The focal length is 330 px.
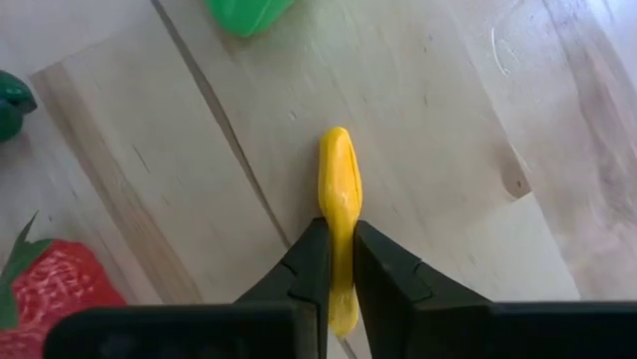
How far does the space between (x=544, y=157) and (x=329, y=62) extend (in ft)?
0.272

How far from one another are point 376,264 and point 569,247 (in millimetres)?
89

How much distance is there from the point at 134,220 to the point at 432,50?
108 millimetres

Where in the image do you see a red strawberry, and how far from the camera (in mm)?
[57,285], 77 mm

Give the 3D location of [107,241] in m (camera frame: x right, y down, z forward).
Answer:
(-0.064, 0.019, 0.098)

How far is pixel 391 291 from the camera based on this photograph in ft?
0.223

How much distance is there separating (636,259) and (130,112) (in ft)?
0.607

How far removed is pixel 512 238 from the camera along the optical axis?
0.379 feet

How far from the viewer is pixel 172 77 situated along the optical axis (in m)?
0.097

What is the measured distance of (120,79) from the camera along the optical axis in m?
0.095

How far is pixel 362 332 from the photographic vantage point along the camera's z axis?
111 mm

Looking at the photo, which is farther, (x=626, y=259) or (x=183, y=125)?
(x=626, y=259)

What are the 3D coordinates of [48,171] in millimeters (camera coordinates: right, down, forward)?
(-79, -2, 94)

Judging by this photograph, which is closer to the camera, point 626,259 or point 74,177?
point 74,177

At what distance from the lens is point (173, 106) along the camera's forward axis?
0.320 feet

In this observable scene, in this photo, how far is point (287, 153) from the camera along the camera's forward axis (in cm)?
10.3

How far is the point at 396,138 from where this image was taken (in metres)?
0.107
